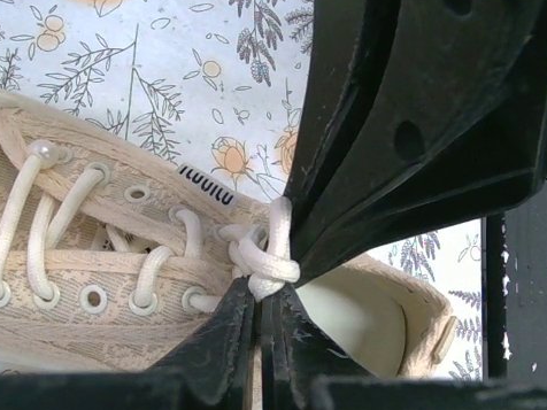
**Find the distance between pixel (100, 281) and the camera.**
15.0cm.

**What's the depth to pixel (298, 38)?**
27.8cm.

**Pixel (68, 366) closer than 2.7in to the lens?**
No.

